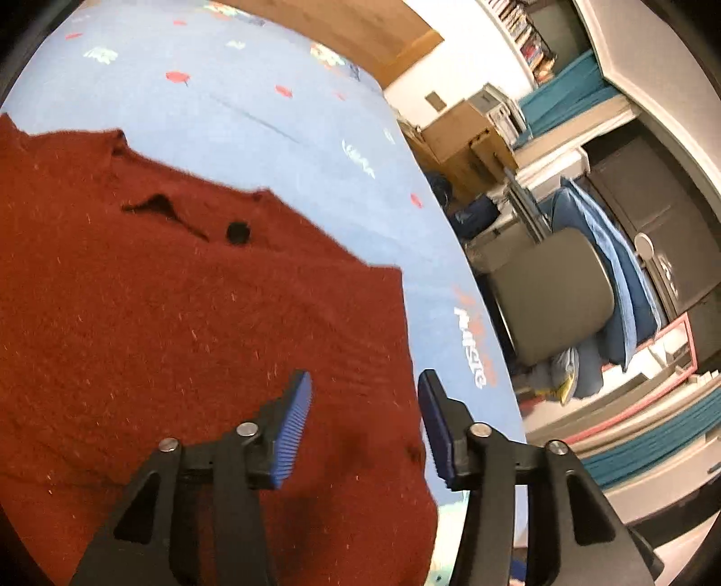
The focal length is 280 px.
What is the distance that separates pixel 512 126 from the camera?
4.321 feet

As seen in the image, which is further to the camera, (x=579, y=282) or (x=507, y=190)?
(x=507, y=190)

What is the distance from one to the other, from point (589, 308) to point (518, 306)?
288 millimetres

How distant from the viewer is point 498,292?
1.020m

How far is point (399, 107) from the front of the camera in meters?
1.445

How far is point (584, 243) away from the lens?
74.2 centimetres

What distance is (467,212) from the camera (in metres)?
1.587

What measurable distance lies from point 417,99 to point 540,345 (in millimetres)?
1561

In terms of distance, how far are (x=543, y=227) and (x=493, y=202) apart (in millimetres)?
562

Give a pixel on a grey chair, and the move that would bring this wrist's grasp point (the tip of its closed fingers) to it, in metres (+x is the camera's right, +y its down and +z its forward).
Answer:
(554, 293), offset (0.695, -0.066, 0.699)

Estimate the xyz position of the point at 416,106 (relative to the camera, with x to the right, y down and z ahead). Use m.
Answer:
(0.352, -1.256, 1.445)

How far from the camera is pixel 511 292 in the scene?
97.2 cm

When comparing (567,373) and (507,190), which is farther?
(507,190)

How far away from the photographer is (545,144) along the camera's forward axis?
4.612ft

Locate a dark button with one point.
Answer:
(238, 232)

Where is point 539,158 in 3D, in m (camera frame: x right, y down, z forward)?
(1.232, -0.991, 1.450)

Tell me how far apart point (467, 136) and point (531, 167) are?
568 millimetres

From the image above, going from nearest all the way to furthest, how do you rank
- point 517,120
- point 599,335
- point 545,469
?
1. point 545,469
2. point 599,335
3. point 517,120

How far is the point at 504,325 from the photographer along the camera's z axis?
0.972 metres
